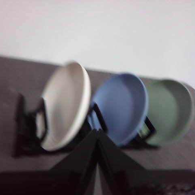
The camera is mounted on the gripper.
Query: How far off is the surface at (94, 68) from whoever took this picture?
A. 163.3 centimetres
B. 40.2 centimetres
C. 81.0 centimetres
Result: C
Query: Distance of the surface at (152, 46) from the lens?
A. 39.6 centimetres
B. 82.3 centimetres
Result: B
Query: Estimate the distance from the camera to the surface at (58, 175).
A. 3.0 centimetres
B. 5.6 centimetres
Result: B
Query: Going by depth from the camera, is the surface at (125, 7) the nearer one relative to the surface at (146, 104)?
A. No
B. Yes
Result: A
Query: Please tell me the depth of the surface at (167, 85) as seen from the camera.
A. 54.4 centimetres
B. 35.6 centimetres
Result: A
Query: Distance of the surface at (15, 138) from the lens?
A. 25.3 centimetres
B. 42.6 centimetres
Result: B
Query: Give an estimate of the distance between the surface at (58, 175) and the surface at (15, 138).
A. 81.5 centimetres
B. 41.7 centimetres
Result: B
